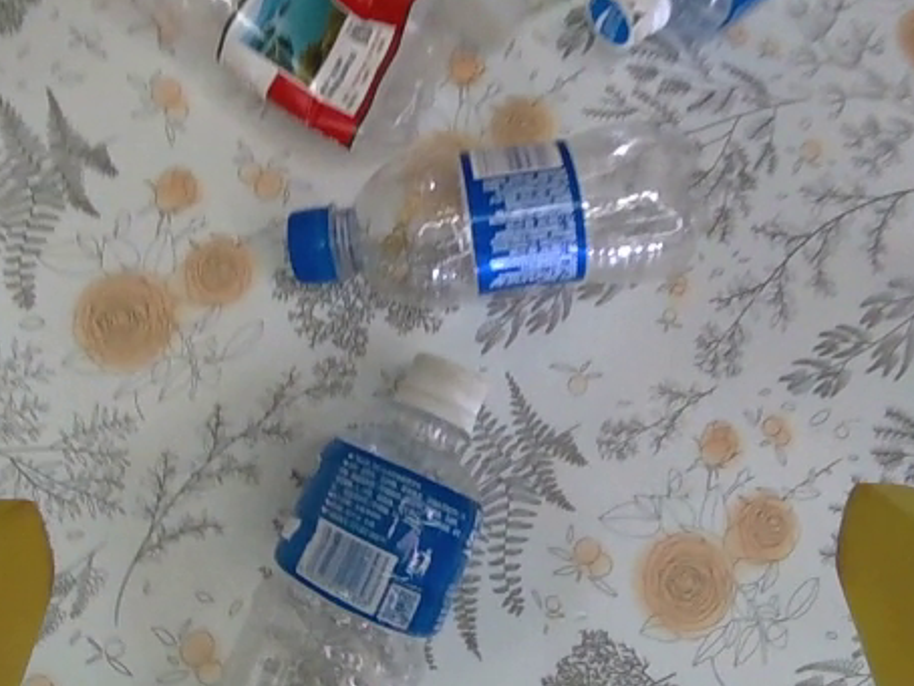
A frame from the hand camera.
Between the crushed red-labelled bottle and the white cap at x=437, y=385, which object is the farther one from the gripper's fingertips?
the crushed red-labelled bottle
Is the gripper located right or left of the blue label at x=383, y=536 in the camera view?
right
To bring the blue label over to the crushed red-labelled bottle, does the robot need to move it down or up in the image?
up
